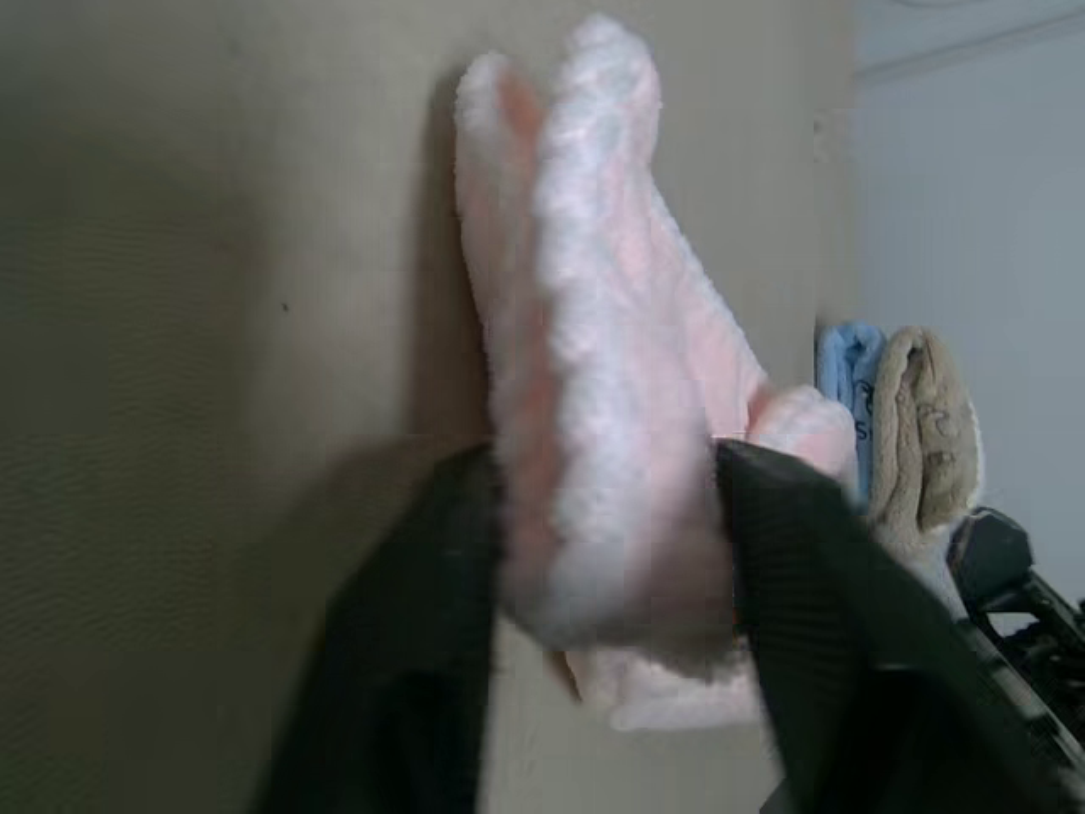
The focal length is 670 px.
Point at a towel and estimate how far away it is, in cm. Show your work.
Position in the image: (928, 445)
Opposite edges: (922, 553), (934, 334)
Apparent span = √((934 - 922)² + (553 - 334)²) = 219 px
Actual span ≈ 16.0 cm
Distance from the camera = focal length · actual span / apparent span = 670 · 16.0 / 219 = 48.9 cm
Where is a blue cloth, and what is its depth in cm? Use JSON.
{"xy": [850, 348], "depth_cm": 50.2}
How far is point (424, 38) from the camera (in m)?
0.11
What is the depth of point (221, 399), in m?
0.08
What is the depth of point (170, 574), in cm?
7.4
